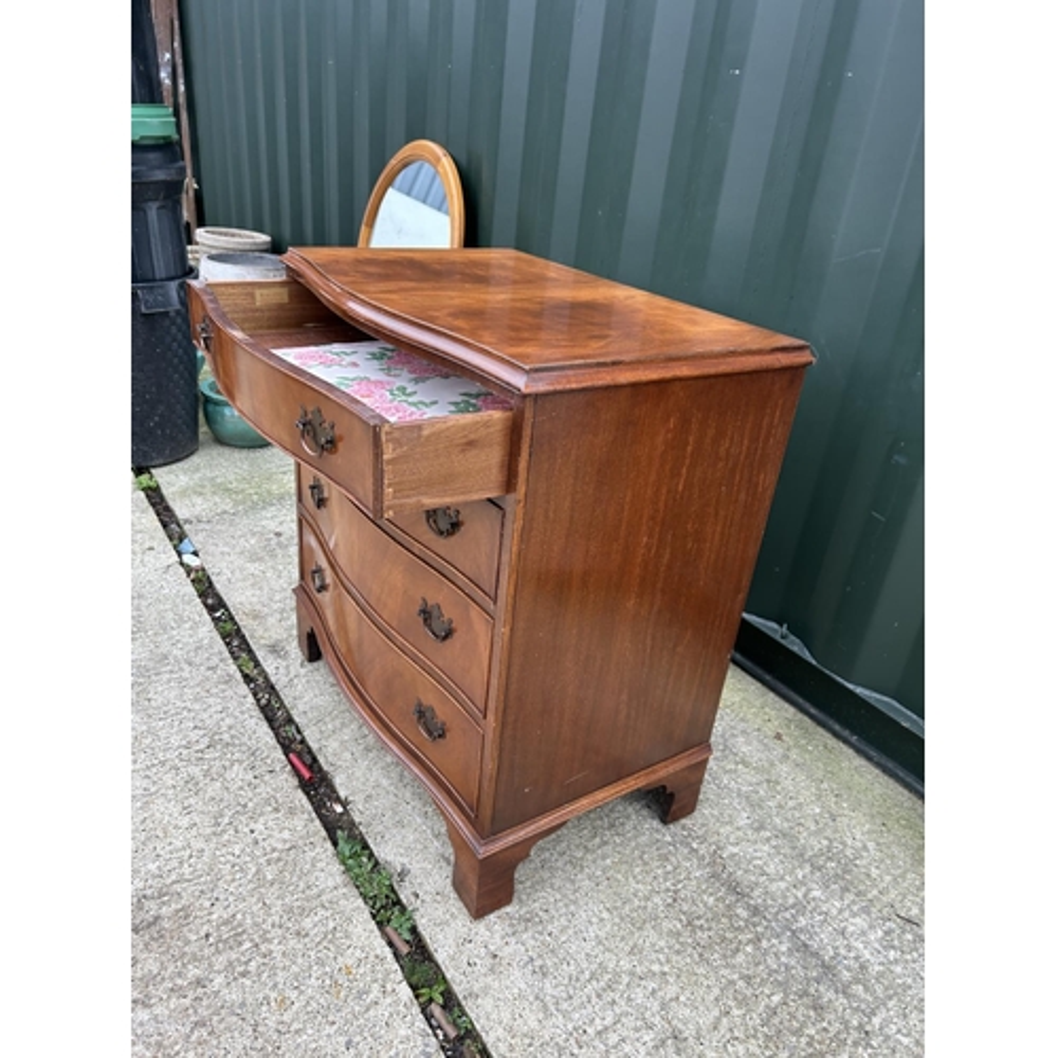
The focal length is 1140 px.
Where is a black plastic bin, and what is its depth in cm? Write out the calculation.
Pixel: (163, 375)
Edge pixels: (161, 282), (163, 464)
Size in pixels = sqrt((163 - 161)^2 + (464 - 282)^2) = 182 px
Real size ≈ 42.0 cm
Distance from the camera = focal length * real size / size in pixels = 1140 * 42.0 / 182 = 263.1 cm
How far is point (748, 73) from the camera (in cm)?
186.3
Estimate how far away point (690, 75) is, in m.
1.949
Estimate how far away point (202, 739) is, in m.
1.883
